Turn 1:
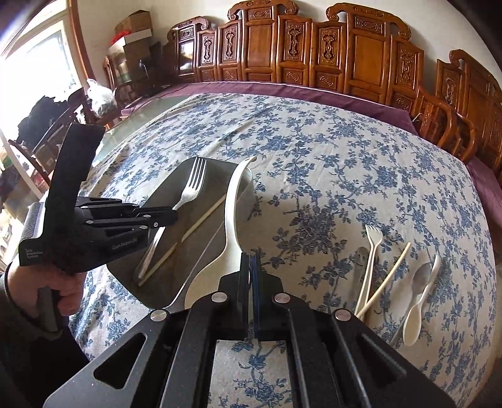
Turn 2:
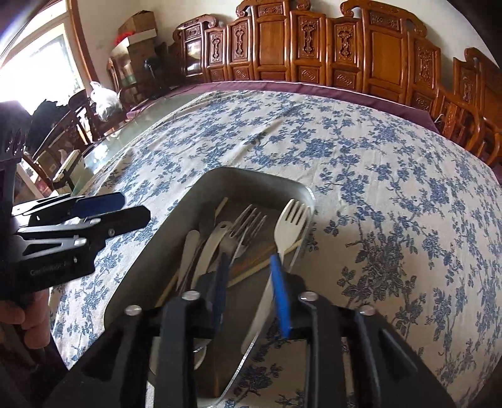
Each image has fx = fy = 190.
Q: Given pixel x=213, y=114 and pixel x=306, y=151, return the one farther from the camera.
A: pixel x=213, y=114
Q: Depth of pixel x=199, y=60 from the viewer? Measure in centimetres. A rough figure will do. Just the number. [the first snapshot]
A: 119
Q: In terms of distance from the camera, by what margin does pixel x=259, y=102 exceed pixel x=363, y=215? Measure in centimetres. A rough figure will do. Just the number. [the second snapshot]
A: 27
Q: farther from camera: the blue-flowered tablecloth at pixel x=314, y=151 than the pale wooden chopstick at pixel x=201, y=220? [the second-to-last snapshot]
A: yes
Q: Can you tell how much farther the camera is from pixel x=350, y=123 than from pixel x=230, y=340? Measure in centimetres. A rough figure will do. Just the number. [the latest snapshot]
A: 20
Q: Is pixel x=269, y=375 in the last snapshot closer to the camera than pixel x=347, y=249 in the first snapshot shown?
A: yes
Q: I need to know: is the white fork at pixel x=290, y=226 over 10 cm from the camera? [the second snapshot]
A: yes
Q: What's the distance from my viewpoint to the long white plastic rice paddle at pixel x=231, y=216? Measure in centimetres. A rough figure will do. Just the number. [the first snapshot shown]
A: 16
